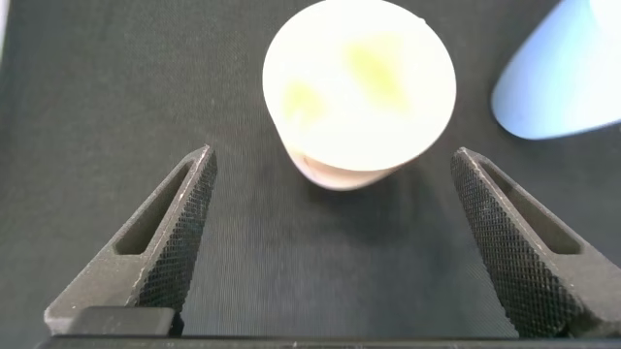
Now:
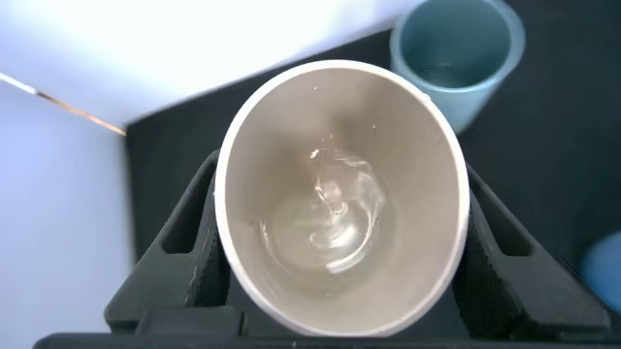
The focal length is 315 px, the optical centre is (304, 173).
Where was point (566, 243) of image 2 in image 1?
[474, 74]
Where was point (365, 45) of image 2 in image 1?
out of view
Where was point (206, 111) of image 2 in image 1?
out of view
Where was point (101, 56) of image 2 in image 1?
out of view
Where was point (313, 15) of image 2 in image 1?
out of view
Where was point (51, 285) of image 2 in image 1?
out of view
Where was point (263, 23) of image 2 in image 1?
out of view
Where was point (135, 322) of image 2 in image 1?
on the gripper
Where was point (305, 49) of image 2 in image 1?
out of view
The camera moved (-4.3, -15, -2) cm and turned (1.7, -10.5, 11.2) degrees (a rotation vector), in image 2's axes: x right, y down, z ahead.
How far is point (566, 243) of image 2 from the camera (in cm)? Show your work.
Same point in image 1: (474, 74)
Lens distortion: small
Corrected for the turn = (474, 74) rotated by (-1.7, 10.5, -11.2) degrees = (529, 32)
Parallax in y = 32 - 243 = -211 px
Pixels from centre = 32 - 173 = -141 px
Depth = (focal length × move down - pixels from centre × move ahead) / parallax = (315 × (-15) - (-141) × (-2)) / (-211) = (-4725 - 282) / (-211) = -5007 / (-211) = 23.7 cm
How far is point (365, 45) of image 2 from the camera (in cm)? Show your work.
Same point in image 1: out of view, so can't triangulate
Estimated depth ≈ 32.8 cm
